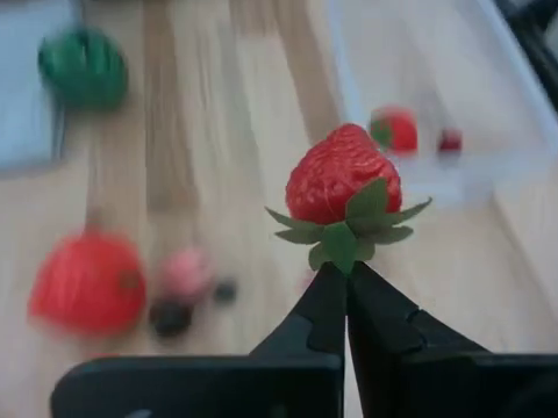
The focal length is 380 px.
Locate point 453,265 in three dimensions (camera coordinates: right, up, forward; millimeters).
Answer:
(122, -39, 253)

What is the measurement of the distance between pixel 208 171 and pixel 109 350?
0.138 metres

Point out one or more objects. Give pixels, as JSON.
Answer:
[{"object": "small red toy strawberry", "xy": [343, 174]}]

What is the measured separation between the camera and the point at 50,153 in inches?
11.48

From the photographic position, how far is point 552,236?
262 millimetres

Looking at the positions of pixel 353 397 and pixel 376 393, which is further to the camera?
pixel 353 397

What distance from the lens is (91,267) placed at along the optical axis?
0.677ft

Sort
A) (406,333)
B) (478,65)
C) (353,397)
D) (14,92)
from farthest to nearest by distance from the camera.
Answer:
(478,65) → (14,92) → (353,397) → (406,333)

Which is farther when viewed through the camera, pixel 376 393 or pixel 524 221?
pixel 524 221

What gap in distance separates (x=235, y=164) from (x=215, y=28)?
0.549ft

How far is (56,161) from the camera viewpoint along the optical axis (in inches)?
11.80

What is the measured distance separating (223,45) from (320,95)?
110mm

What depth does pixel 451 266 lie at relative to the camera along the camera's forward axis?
0.828 feet

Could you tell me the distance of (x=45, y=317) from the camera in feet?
0.683

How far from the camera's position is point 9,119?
30.9 centimetres

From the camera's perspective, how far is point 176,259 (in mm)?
238

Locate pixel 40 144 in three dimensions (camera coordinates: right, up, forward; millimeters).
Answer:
(-178, 48, 295)

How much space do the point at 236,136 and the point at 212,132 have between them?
2.0 cm
